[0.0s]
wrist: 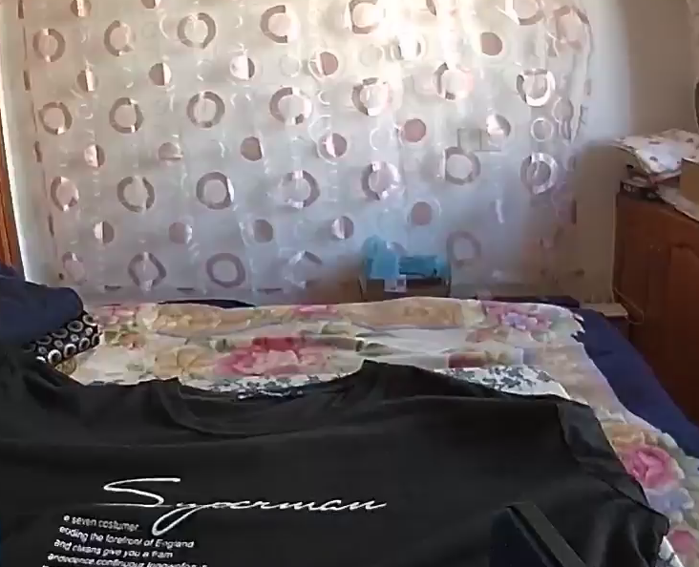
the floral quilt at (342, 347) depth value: 4.4 ft
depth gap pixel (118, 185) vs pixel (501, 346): 3.0 ft
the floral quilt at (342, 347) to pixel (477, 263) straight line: 3.5 ft
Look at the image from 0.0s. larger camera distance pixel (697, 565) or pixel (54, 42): Pixel (54, 42)
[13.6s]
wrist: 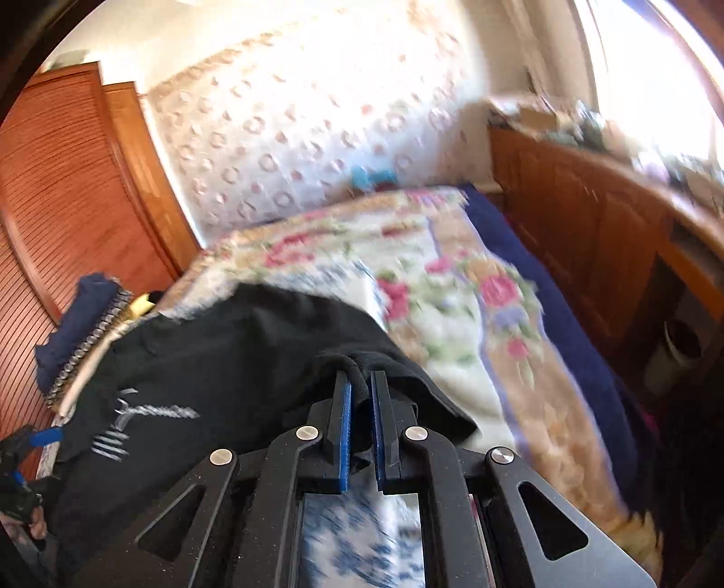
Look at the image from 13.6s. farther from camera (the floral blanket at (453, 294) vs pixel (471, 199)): Pixel (471, 199)
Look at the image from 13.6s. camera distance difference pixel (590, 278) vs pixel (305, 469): 2.8 ft
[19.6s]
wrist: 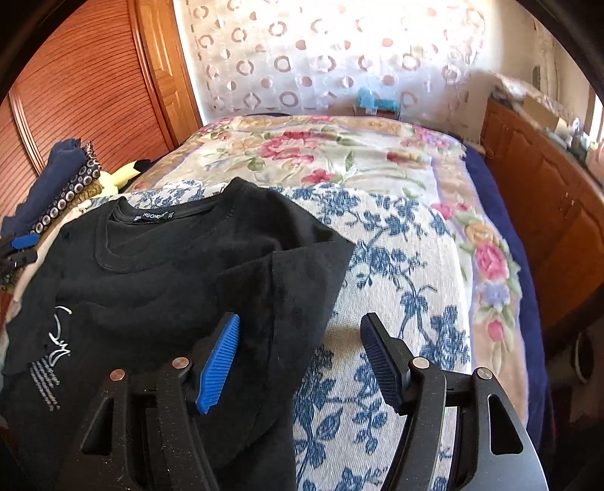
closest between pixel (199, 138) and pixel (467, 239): Pixel (467, 239)
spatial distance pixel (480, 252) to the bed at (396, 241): 1.6 ft
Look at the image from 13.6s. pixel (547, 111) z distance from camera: 3.1 ft
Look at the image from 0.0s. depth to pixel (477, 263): 7.4 ft
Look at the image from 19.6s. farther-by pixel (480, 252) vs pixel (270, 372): 1.1 ft
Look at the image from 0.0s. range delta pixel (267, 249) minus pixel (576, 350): 3.3 ft
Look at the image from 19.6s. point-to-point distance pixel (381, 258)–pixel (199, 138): 3.8 ft
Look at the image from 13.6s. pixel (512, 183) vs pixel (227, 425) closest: Pixel (227, 425)
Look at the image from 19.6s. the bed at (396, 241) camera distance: 0.5 ft
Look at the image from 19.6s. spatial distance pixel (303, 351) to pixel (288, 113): 6.5 ft
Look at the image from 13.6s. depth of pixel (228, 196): 6.4 ft
